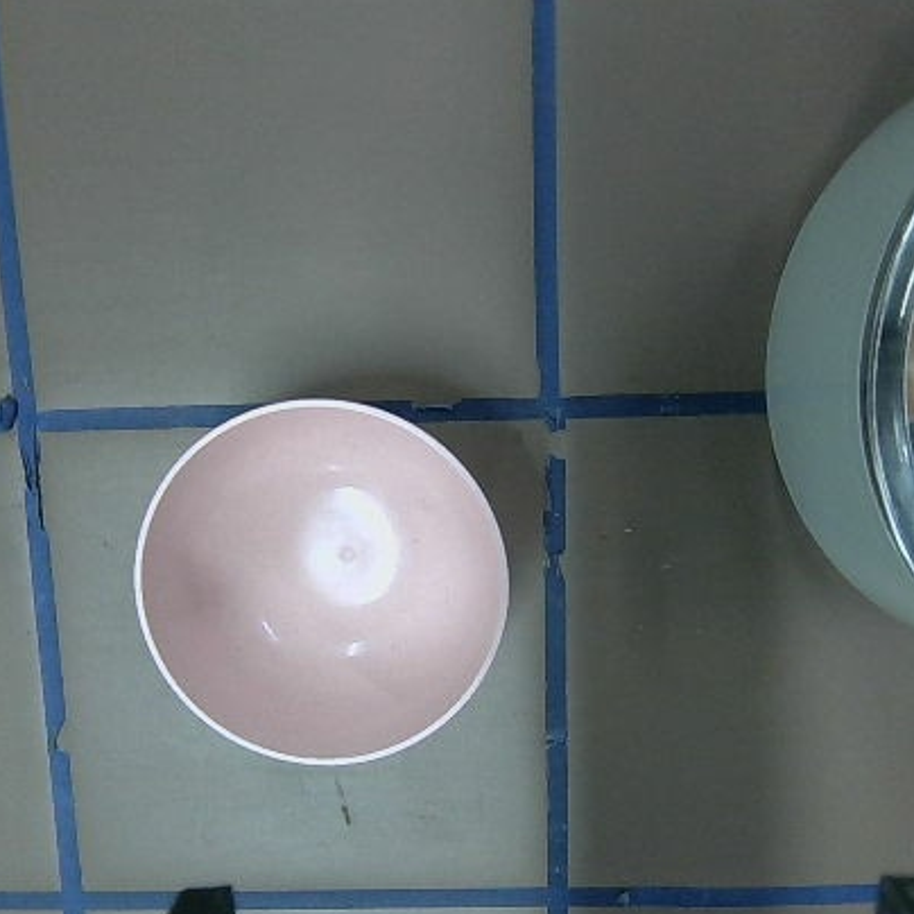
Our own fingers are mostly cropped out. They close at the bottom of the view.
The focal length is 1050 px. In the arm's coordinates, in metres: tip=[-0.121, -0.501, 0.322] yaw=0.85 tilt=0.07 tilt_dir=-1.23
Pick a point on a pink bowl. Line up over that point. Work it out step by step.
Pink bowl: pixel (322, 559)
Where the gripper would land: (519, 544)
Gap right in the picture ≈ -0.089 m
Gap up in the picture ≈ -0.006 m
Picture right, in the arm's axes = (cos(yaw), sin(yaw)) = (cos(0.85), sin(0.85)) = (0.660, 0.751)
Picture up, in the arm's axes = (-sin(yaw), cos(yaw)) = (-0.751, 0.660)
Move = gap right × picture right + gap up × picture up = -0.089 × (0.660, 0.751) + (-0.006) × (-0.751, 0.660) = (-0.054, -0.071) m
New position = tip + move = (-0.121, -0.501) + (-0.054, -0.071) = (-0.175, -0.572) m
Length of the move = √((-0.054)² + (-0.071)²) = 0.089 m
Lined up before the move (within 0.02 m)? 0.089 ≥ 0.02, so no
